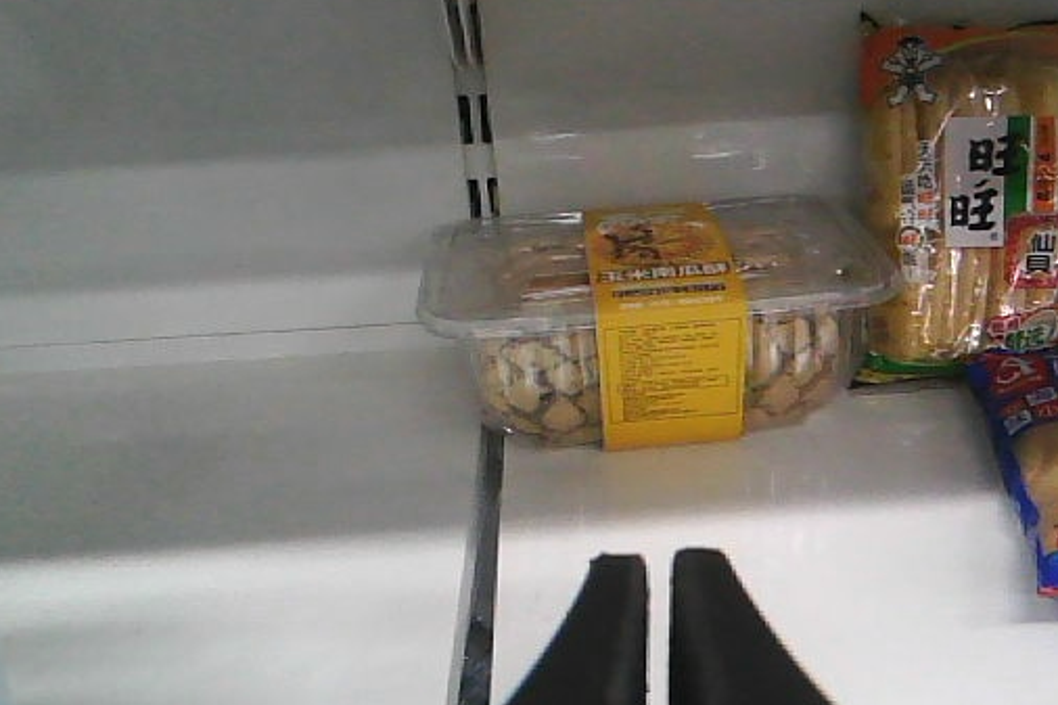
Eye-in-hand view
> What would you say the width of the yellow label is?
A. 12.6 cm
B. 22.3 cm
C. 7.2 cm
C
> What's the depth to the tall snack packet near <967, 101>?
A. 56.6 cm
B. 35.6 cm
A
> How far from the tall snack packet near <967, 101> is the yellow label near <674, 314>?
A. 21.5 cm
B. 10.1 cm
A
